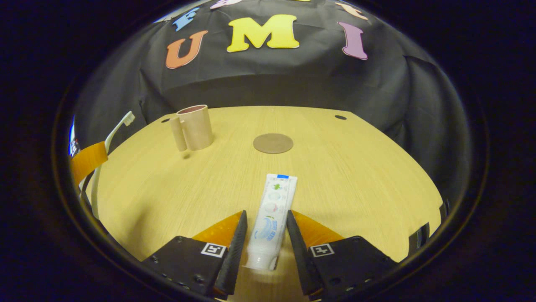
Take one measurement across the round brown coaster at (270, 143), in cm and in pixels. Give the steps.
Actual span ≈ 9.6 cm
Opposite edges: (253, 143), (292, 143)
Span in the image = 292 - 253 = 39 px
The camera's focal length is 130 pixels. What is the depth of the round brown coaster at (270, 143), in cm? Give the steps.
Depth = focal length · actual span / span in the image = 130 · 9.6 / 39 = 32.0 cm
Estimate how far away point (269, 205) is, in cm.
16.1
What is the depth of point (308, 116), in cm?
51.2
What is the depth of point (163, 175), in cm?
21.2
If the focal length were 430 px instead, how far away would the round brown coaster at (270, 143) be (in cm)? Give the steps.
Depth = focal length · actual span / span in the image = 430 · 9.6 / 39 = 105.8 cm
